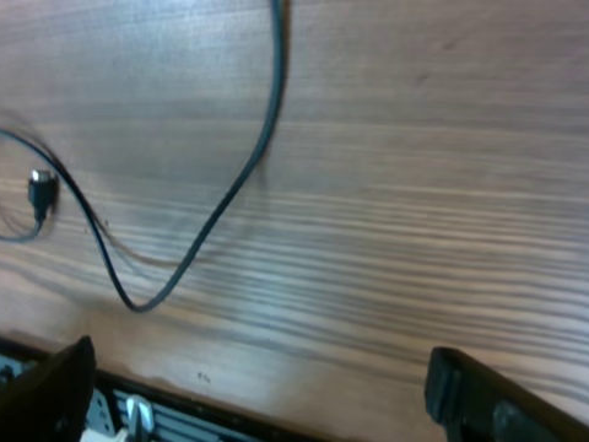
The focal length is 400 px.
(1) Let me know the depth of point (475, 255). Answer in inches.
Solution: Roughly 10 in.
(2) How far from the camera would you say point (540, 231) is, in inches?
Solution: 9 in or so.
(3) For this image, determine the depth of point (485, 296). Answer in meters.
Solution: Looks like 0.25 m.
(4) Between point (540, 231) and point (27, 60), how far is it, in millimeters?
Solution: Roughly 381 mm in a straight line.
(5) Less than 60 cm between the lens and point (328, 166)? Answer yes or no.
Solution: Yes.
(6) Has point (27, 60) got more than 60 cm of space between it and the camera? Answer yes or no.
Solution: No.
